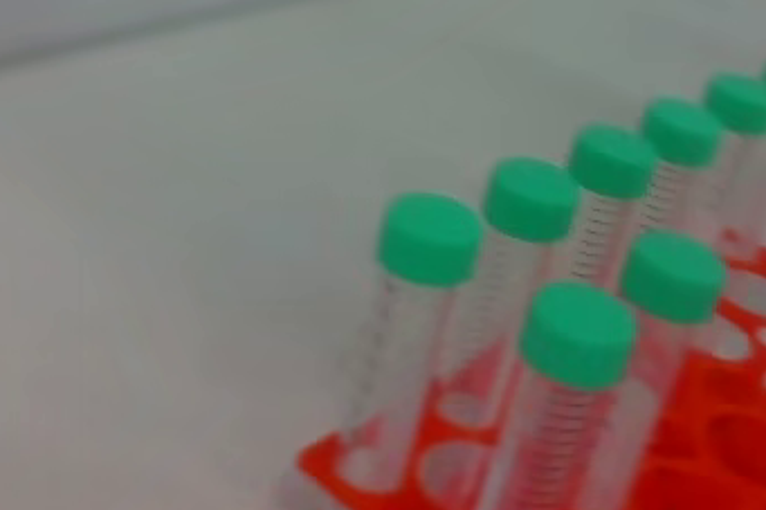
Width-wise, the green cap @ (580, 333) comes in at 2 centimetres.
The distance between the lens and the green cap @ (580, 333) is 26 centimetres.
